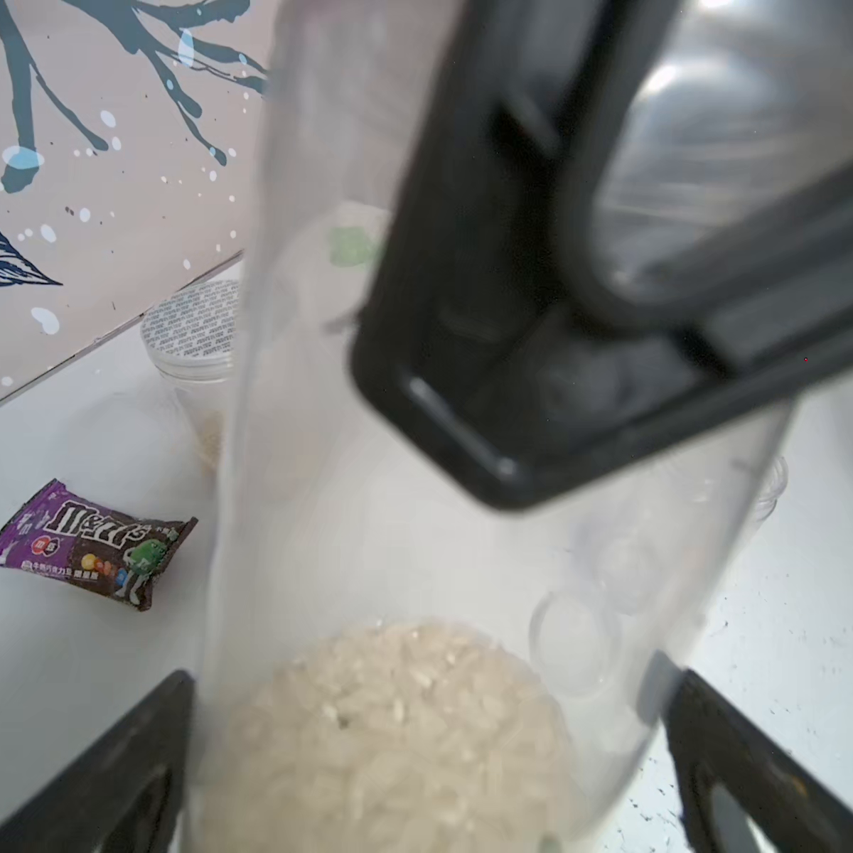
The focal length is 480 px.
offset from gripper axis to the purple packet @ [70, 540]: 22.5 cm left, 11.3 cm down
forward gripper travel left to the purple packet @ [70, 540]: 17.4 cm
